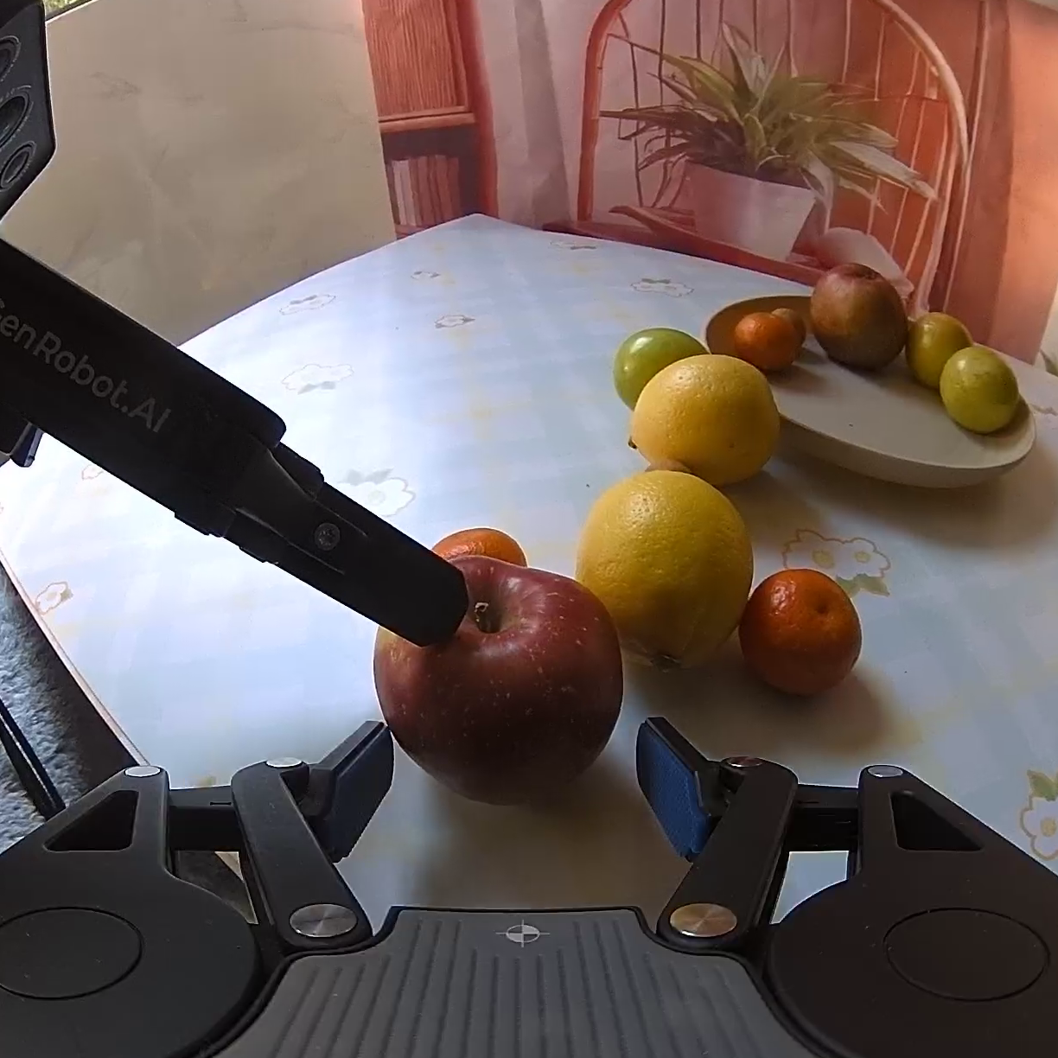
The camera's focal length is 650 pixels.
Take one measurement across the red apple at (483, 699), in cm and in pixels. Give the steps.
Real size ~ 5.0 cm
Edge pixels: (432, 775), (567, 577)
Size in pixels = sqrt((567 - 432)**2 + (775 - 577)**2) = 240 px
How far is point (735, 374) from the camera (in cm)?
23.4
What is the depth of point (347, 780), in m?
0.10
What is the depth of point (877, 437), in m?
0.28
